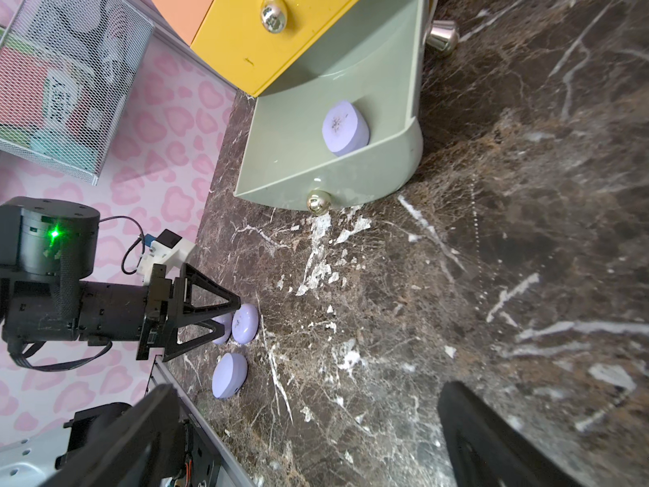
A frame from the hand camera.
1. For pixel <84, 392> and pixel <245, 286>, which is farther from the camera?
Pixel <84, 392> is further.
2. Estimate depth: pixel <327, 247>.
Looks like 30.5 cm.
3. Which object has the greater depth, pixel <41, 120> or pixel <513, 358>?
pixel <41, 120>
4. Which of pixel <472, 331> or pixel <304, 457> is the shorter distance from the camera?
Pixel <472, 331>, I think.
5. Straight-line distance, pixel <327, 247> to pixel <84, 392>?
That's roughly 65.1 cm.
